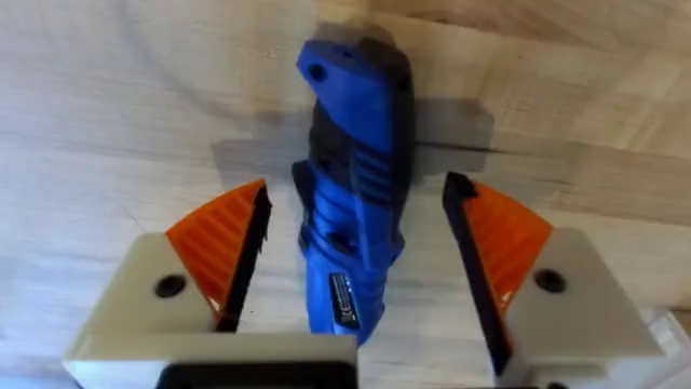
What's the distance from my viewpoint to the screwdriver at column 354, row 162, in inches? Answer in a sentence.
The estimated depth of the screwdriver at column 354, row 162 from the camera is 7 inches.
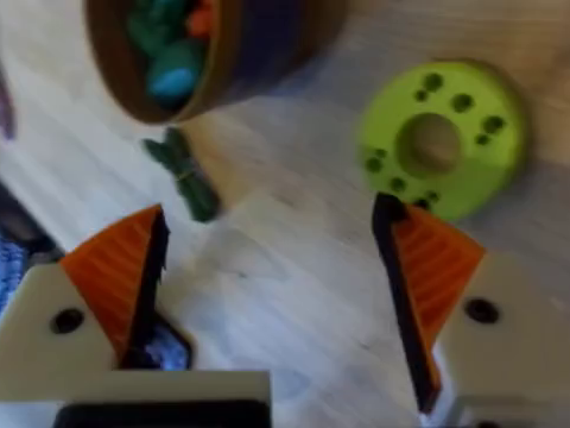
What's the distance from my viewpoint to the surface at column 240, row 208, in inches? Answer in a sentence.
The estimated depth of the surface at column 240, row 208 from the camera is 16 inches.
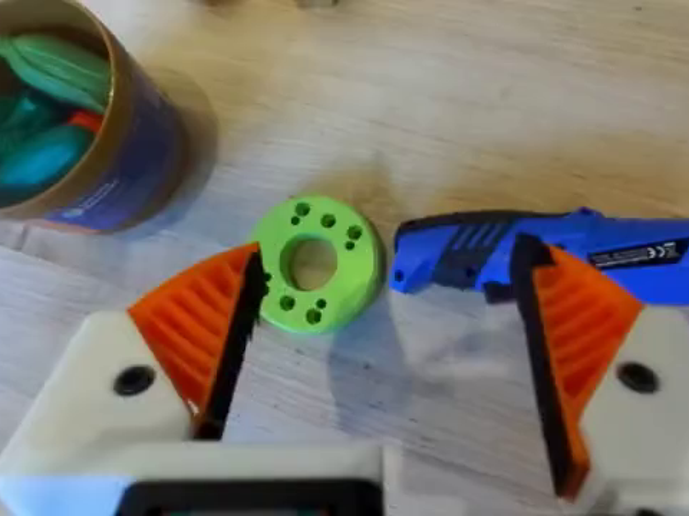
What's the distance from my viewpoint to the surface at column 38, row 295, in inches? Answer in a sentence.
The estimated depth of the surface at column 38, row 295 from the camera is 17 inches.
